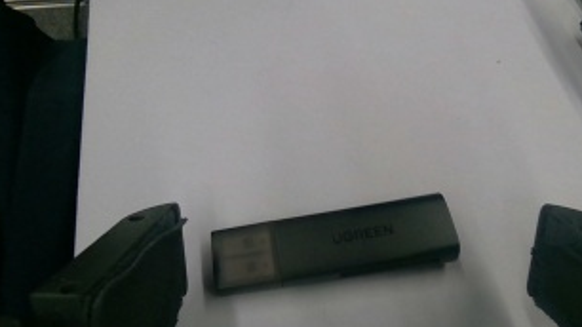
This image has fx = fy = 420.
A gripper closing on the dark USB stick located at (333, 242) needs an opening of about 16 millimetres.
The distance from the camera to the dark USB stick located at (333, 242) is 104 millimetres.
